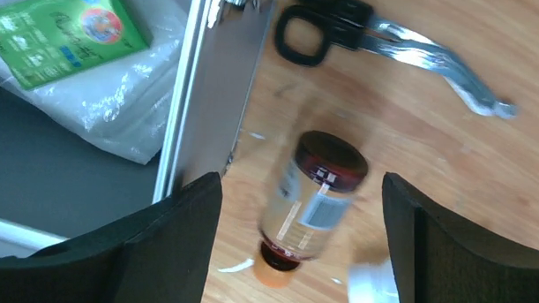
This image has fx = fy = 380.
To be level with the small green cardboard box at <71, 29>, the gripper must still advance 47 millimeters.
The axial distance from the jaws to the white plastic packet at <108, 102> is 45 millimeters.
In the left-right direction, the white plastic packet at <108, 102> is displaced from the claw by 94 millimeters to the left.
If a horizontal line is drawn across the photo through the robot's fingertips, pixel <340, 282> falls below it.
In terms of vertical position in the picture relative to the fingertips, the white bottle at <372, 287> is further down.
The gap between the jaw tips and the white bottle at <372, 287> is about 125 millimeters.
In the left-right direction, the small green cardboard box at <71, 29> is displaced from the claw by 93 millimeters to the left.
